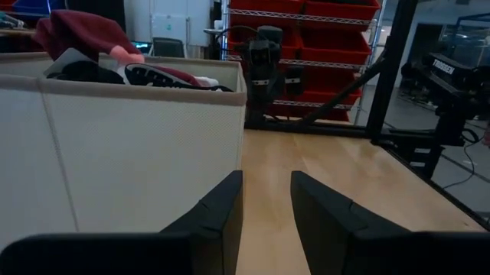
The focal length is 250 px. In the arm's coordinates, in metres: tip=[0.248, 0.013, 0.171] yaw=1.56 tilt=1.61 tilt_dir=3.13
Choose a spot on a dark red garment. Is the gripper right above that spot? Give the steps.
Dark red garment: at (77, 30)
Where the gripper would land: below the image
Offset right in the image ≈ -0.194 m
Offset up in the image ≈ 0.183 m
Image right, in the arm's axes = (cos(yaw), sin(yaw)) = (cos(1.56), sin(1.56)) = (0.011, 1.000)
Image up, in the arm's axes = (-sin(yaw), cos(yaw)) = (-1.000, 0.011)
Move = offset right * image right + offset up * image up = -0.194 * (0.011, 1.000) + 0.183 * (-1.000, 0.011) = (-0.185, -0.192) m
Goal = tip + move = (0.248, 0.013) + (-0.185, -0.192) = (0.063, -0.179) m
Length of the move = sqrt((-0.185)^2 + (-0.192)^2) = 0.267 m
Lined up (within 0.02 m)? 0.267 >= 0.02, so no
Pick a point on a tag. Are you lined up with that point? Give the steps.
Tag: at (72, 56)
Where the gripper would land: below the image
Offset right in the image ≈ -0.211 m
Offset up in the image ≈ 0.195 m
Image right, in the arm's axes = (cos(yaw), sin(yaw)) = (cos(1.56), sin(1.56)) = (0.011, 1.000)
Image up, in the arm's axes = (-sin(yaw), cos(yaw)) = (-1.000, 0.011)
Move = offset right * image right + offset up * image up = -0.211 * (0.011, 1.000) + 0.195 * (-1.000, 0.011) = (-0.197, -0.209) m
Goal = tip + move = (0.248, 0.013) + (-0.197, -0.209) = (0.051, -0.196) m
Length of the move = sqrt((-0.197)^2 + (-0.209)^2) = 0.287 m
Lined up (within 0.02 m)? 0.287 >= 0.02, so no
